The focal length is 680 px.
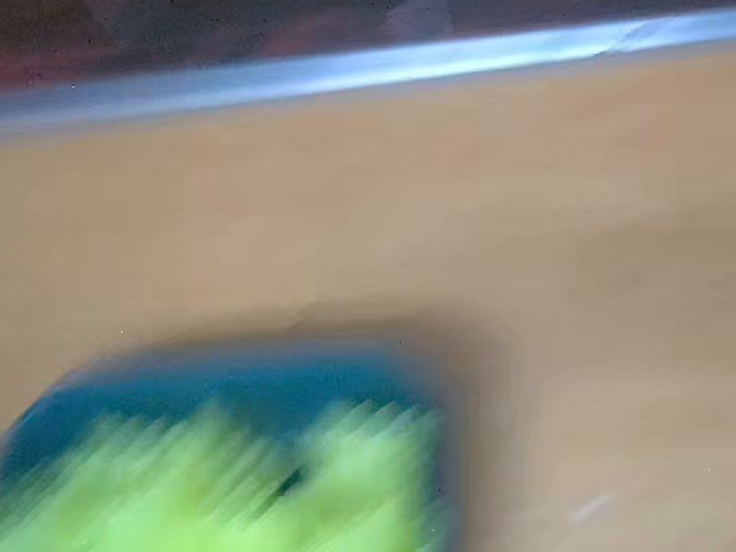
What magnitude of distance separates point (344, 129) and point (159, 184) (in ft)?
0.499

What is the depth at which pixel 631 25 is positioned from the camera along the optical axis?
0.511m

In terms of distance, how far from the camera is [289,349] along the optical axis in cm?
45.1

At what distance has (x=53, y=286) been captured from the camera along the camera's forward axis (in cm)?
53.9

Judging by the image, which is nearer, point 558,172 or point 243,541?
point 243,541

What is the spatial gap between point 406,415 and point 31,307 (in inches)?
12.83

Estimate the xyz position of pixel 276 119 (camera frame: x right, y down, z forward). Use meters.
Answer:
(-0.070, -0.117, 0.568)

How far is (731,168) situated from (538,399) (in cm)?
20.0

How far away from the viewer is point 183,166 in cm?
56.8

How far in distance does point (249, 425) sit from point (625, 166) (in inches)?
11.48

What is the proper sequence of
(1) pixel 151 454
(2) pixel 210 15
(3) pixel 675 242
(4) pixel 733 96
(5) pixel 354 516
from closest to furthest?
(5) pixel 354 516, (1) pixel 151 454, (3) pixel 675 242, (4) pixel 733 96, (2) pixel 210 15

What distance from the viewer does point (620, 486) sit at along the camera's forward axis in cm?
35.0

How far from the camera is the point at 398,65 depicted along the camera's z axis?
56.0 centimetres

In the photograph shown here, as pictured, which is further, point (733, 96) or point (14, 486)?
point (733, 96)

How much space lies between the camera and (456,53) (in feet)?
1.797

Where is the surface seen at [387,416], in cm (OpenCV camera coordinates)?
(1.2, 6.7, 34.8)

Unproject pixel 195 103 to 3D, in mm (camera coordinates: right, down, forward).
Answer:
(-141, -136, 604)

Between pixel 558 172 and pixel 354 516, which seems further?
pixel 558 172

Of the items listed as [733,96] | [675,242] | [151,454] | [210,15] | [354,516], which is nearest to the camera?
[354,516]

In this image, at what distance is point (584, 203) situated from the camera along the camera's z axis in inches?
17.63

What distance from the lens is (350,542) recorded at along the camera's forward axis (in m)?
0.297

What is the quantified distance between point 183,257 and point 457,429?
242 mm

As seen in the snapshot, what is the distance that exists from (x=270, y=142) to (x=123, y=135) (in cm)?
13.7
